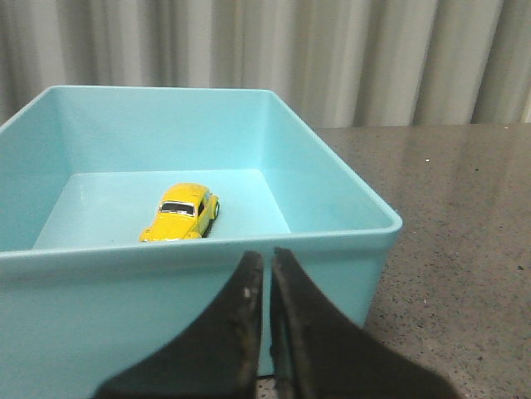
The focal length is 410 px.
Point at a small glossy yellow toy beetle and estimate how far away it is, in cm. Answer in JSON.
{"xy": [188, 207], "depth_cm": 34.4}
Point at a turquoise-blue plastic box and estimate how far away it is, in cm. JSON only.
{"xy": [93, 298], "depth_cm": 18.5}
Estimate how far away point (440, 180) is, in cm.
54.3
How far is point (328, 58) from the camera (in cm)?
68.6
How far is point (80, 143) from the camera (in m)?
0.448
